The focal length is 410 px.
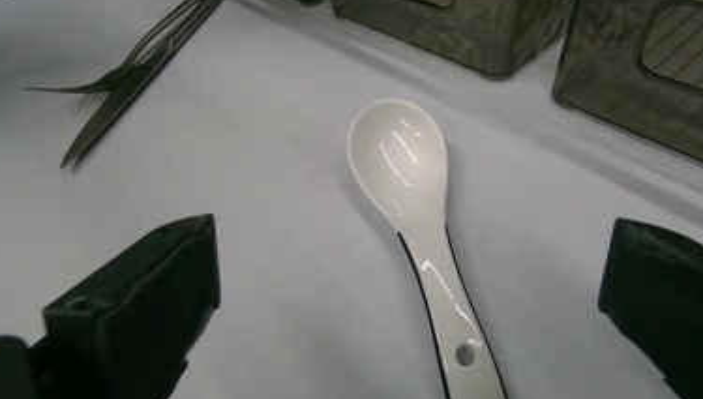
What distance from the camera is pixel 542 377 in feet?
0.401

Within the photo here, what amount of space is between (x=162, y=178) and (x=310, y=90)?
95 millimetres

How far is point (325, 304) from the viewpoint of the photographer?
0.496ft

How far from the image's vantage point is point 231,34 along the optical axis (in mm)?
305

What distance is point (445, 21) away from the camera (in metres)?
0.223

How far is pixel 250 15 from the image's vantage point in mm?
321

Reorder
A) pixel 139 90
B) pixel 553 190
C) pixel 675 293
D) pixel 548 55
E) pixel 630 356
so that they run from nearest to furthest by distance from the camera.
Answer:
1. pixel 675 293
2. pixel 630 356
3. pixel 553 190
4. pixel 548 55
5. pixel 139 90

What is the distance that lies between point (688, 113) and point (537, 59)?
8.8 centimetres

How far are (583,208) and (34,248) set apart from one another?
0.245 metres

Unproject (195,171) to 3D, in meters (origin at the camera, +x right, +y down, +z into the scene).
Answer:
(-0.079, -0.014, 0.212)

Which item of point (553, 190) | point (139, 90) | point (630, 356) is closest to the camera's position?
point (630, 356)

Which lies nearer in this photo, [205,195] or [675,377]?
[675,377]

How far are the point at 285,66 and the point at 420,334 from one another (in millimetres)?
193

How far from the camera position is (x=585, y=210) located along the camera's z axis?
0.157 meters

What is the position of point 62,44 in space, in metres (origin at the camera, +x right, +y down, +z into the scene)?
(-0.237, -0.128, 0.342)

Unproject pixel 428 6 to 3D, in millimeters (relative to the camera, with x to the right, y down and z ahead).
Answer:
(43, -108, 225)

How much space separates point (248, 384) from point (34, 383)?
0.098m

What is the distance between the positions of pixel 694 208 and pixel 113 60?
0.362 metres

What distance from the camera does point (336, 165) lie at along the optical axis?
0.646 ft

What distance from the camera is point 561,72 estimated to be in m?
0.191

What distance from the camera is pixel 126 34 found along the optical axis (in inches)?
13.14

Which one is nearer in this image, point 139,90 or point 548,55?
point 548,55

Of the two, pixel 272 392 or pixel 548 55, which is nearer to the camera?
pixel 272 392
